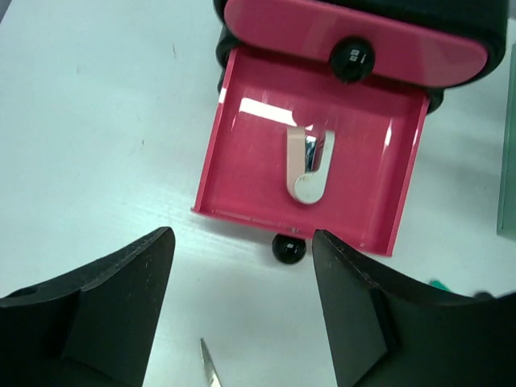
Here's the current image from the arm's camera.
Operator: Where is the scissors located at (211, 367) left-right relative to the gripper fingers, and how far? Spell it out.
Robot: Left by four centimetres.
